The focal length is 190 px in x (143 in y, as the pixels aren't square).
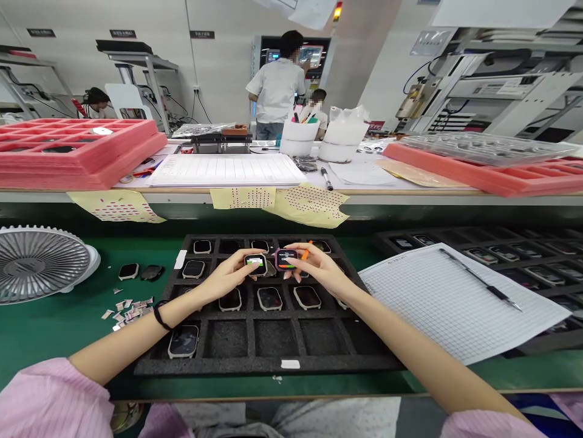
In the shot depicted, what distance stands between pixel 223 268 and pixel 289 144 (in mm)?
446

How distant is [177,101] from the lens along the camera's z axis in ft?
7.600

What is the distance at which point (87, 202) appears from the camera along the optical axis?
0.986 feet

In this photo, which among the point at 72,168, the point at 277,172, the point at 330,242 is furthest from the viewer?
the point at 330,242

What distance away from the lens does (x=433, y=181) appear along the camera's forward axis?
480 mm

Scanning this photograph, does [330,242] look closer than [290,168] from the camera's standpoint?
No

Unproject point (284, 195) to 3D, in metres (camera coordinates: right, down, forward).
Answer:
(-0.015, -0.061, 0.386)

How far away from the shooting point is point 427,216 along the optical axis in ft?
5.260

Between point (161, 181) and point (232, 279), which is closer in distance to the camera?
point (232, 279)

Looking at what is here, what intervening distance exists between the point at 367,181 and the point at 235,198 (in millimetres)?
271

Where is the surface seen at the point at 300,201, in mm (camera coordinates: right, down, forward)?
(17, -46, 407)

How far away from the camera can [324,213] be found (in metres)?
0.443

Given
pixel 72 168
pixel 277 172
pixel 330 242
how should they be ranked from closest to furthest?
pixel 72 168, pixel 277 172, pixel 330 242

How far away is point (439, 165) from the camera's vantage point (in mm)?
534

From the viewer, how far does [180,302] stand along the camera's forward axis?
24.3cm

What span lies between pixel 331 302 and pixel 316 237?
19.7 cm

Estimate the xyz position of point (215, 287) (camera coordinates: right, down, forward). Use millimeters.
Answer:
(-111, 135, 267)

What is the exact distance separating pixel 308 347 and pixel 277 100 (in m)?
2.382

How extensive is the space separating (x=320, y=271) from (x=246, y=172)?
286 mm

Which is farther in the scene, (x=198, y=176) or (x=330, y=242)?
(x=330, y=242)

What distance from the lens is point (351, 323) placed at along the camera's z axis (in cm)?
32.7

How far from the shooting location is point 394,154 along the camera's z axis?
0.614 metres

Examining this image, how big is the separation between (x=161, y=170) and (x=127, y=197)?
0.099m
